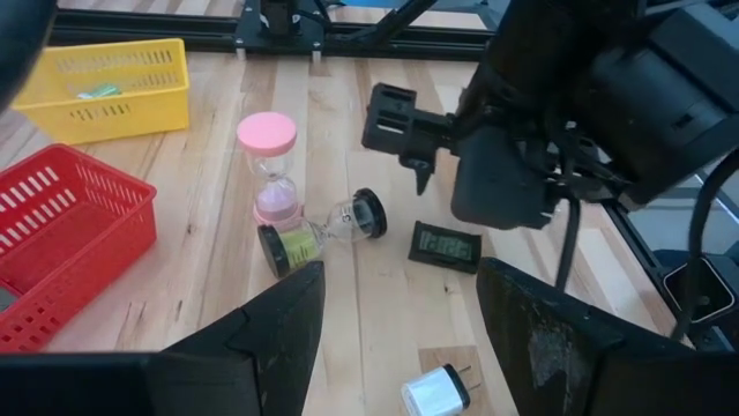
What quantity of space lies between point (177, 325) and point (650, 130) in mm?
315

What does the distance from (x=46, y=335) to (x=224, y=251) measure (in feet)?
0.426

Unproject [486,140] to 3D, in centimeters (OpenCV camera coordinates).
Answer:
(6.9, -4.3, 22.4)

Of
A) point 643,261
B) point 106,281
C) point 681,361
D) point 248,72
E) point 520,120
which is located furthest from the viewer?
point 248,72

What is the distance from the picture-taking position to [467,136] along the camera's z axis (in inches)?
9.55

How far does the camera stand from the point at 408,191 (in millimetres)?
391

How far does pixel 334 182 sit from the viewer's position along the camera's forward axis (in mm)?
390

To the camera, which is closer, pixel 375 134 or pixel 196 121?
pixel 375 134

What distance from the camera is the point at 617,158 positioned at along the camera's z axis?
177mm

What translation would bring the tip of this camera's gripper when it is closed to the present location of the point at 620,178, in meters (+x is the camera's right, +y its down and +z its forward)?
(0.112, -0.035, 0.072)

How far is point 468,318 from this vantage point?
30.4 centimetres

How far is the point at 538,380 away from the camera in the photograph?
0.075 meters

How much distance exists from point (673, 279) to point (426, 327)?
22.2cm

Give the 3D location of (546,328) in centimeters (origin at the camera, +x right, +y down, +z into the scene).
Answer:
(3.4, 2.3, 7.2)

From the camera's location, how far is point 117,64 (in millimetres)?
435

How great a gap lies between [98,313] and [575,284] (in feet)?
1.284

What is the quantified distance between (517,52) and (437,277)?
0.193m

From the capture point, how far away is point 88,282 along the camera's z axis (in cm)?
27.0

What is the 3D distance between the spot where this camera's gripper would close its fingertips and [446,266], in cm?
22.9

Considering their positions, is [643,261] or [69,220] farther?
[643,261]

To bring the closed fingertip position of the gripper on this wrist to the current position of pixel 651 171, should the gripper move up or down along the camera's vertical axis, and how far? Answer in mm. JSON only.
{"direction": "up", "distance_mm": 37}

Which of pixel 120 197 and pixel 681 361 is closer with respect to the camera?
pixel 681 361

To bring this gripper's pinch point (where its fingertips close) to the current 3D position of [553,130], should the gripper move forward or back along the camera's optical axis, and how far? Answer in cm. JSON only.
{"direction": "forward", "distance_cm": 9.5}

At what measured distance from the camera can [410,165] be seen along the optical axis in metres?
0.282

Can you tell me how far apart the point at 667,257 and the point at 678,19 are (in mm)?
285

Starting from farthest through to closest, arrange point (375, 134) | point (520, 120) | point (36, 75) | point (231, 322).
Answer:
point (36, 75), point (375, 134), point (520, 120), point (231, 322)

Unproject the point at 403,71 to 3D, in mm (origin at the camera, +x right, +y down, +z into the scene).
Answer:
(46, -205, 546)
